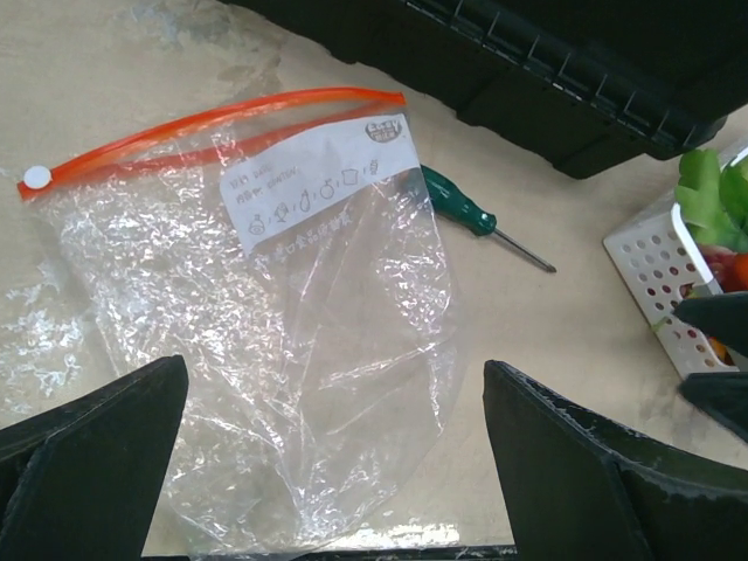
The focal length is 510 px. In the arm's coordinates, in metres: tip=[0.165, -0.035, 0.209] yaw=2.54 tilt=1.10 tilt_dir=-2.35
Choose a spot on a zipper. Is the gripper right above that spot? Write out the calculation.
Zipper: at (91, 166)
Where the gripper would land: (248, 385)
Offset right in the picture ≈ -0.109 m
Offset up in the picture ≈ 0.137 m
Picture right, in the arm's axes = (cos(yaw), sin(yaw)) = (cos(2.54), sin(2.54)) = (-0.824, 0.566)
Picture up, in the arm's axes = (-sin(yaw), cos(yaw)) = (-0.566, -0.824)
Move = offset right × picture right + offset up × picture up = -0.109 × (-0.824, 0.566) + 0.137 × (-0.566, -0.824) = (0.012, -0.175) m
Target = tip + move = (0.165, -0.035) + (0.012, -0.175) = (0.177, -0.210) m
Distance to move = √(0.012² + (-0.175)²) = 0.175 m
Lined up (within 0.02 m)? 0.175 ≥ 0.02, so no
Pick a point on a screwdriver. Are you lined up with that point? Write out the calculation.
Screwdriver: at (452, 205)
Where the gripper would land: (248, 385)
Offset right in the picture ≈ 0.148 m
Offset up in the picture ≈ 0.139 m
Picture right, in the arm's axes = (cos(yaw), sin(yaw)) = (cos(2.54), sin(2.54)) = (-0.824, 0.566)
Picture up, in the arm's axes = (-sin(yaw), cos(yaw)) = (-0.566, -0.824)
Move = offset right × picture right + offset up × picture up = 0.148 × (-0.824, 0.566) + 0.139 × (-0.566, -0.824) = (-0.201, -0.031) m
Target = tip + move = (0.165, -0.035) + (-0.201, -0.031) = (-0.036, -0.066) m
Distance to move = √((-0.201)² + (-0.031)²) = 0.203 m
Lined up (within 0.02 m)? 0.203 ≥ 0.02, so no
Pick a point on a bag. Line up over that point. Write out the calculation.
Bag: at (240, 222)
Where the gripper would land: (248, 385)
Offset right in the picture ≈ -0.013 m
Offset up in the picture ≈ 0.109 m
Picture right, in the arm's axes = (cos(yaw), sin(yaw)) = (cos(2.54), sin(2.54)) = (-0.824, 0.566)
Picture up, in the arm's axes = (-sin(yaw), cos(yaw)) = (-0.566, -0.824)
Move = offset right × picture right + offset up × picture up = -0.013 × (-0.824, 0.566) + 0.109 × (-0.566, -0.824) = (-0.051, -0.097) m
Target = tip + move = (0.165, -0.035) + (-0.051, -0.097) = (0.114, -0.132) m
Distance to move = √((-0.051)² + (-0.097)²) = 0.110 m
Lined up already (within 0.02 m)? 0.110 ≥ 0.02, so no
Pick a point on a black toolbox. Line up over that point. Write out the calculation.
Black toolbox: at (611, 81)
Where the gripper would land: (248, 385)
Offset right in the picture ≈ 0.214 m
Offset up in the picture ≈ 0.198 m
Picture right, in the arm's axes = (cos(yaw), sin(yaw)) = (cos(2.54), sin(2.54)) = (-0.824, 0.566)
Picture up, in the arm's axes = (-sin(yaw), cos(yaw)) = (-0.566, -0.824)
Move = offset right × picture right + offset up × picture up = 0.214 × (-0.824, 0.566) + 0.198 × (-0.566, -0.824) = (-0.288, -0.042) m
Target = tip + move = (0.165, -0.035) + (-0.288, -0.042) = (-0.123, -0.077) m
Distance to move = √((-0.288)² + (-0.042)²) = 0.291 m
Lined up already (within 0.02 m)? 0.291 ≥ 0.02, so no
